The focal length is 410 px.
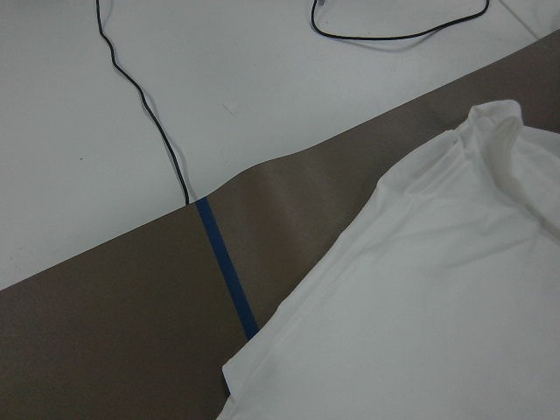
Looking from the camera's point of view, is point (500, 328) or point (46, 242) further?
point (46, 242)

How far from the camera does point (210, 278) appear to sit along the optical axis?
0.991 feet

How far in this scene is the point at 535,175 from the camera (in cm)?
29.2

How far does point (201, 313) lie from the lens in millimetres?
294

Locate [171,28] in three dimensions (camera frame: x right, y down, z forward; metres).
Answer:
(-0.148, -0.250, 0.551)

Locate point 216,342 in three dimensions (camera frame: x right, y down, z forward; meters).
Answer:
(-0.045, 0.091, 0.284)

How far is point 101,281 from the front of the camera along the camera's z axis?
314 millimetres

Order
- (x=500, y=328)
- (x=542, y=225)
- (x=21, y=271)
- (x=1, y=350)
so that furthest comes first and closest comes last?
1. (x=21, y=271)
2. (x=1, y=350)
3. (x=542, y=225)
4. (x=500, y=328)

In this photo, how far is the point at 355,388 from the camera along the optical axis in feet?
0.85

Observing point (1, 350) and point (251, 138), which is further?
point (251, 138)

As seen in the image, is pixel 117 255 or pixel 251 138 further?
pixel 251 138

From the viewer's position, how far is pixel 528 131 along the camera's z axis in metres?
0.31

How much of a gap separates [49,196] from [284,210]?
0.32 metres

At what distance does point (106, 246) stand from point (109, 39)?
36.8cm

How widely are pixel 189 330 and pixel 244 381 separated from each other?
0.05 m

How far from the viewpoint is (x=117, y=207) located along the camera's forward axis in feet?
1.49

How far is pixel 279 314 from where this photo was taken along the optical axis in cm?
28.1

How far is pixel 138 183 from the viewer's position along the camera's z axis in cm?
46.3

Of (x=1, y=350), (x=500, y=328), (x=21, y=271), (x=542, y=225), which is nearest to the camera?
(x=500, y=328)

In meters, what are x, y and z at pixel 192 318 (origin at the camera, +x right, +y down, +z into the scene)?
(-0.064, 0.077, 0.293)

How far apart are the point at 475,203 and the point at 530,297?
0.07m

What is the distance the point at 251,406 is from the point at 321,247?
0.12 m

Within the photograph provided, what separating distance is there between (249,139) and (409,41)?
0.23 m
